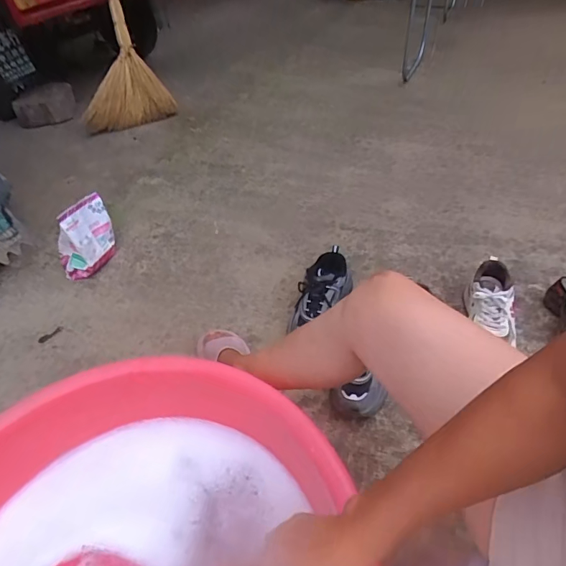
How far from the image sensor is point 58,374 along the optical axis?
1.03m

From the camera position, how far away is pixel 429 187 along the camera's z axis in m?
1.56

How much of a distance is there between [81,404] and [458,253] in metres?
1.03

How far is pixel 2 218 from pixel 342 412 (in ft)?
3.24

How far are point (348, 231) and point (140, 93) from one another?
128.7 cm

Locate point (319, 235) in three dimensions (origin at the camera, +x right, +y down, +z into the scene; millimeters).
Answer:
(116, -148, 1339)

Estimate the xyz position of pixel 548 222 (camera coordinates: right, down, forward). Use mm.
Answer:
(817, -187, 1314)

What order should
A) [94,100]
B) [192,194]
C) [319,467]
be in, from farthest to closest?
[94,100]
[192,194]
[319,467]

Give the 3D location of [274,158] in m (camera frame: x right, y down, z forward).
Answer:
(-0.038, -0.522, 1.788)

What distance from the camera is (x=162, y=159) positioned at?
187.4 cm

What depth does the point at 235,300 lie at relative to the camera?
1.16m

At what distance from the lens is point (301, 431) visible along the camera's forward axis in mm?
653

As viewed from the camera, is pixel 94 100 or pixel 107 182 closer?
pixel 107 182

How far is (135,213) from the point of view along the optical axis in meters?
1.57

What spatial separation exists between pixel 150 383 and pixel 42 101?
1.96 meters

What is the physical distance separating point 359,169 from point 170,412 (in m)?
1.27

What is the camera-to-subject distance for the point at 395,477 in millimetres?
348

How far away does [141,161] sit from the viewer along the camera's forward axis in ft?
6.00

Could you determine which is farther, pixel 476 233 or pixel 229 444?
pixel 476 233

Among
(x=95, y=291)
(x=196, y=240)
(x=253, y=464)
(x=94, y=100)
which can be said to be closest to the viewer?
(x=253, y=464)

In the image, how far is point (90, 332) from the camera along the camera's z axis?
3.712 ft

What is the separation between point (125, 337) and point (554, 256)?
118.0 centimetres

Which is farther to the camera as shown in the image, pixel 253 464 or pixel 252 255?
pixel 252 255
